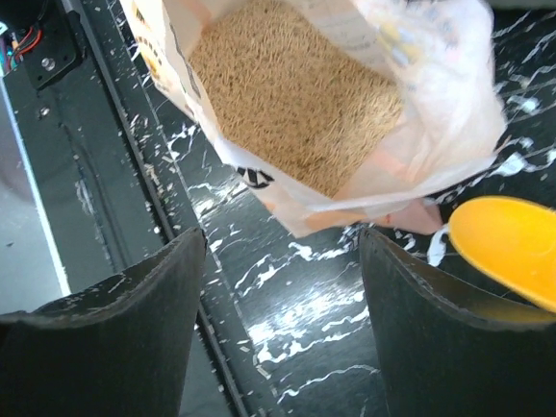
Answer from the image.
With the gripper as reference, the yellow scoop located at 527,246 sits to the right.
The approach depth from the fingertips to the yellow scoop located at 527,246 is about 41 mm.
